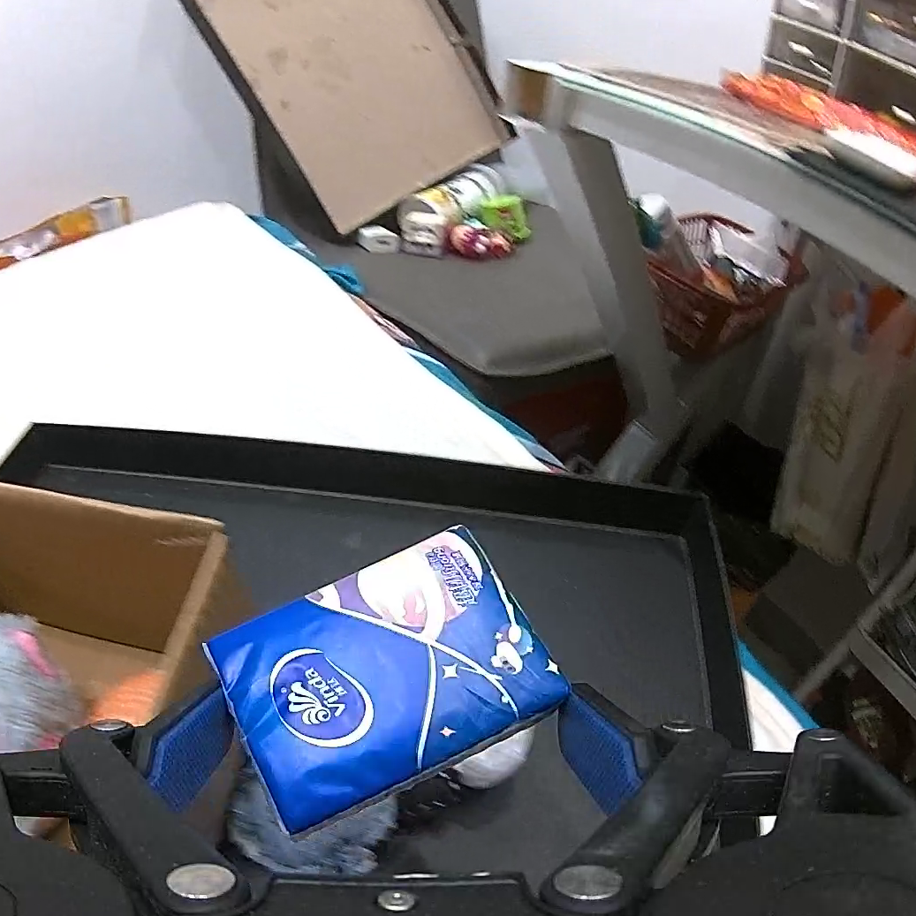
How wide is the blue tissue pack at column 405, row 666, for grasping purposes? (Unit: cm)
6.3 cm

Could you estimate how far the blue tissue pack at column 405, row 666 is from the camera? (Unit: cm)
13.1 cm

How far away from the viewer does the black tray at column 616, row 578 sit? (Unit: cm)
34.3 cm

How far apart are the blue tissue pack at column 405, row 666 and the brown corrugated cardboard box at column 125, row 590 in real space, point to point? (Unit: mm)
177 mm

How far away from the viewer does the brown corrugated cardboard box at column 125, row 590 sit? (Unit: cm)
26.4 cm

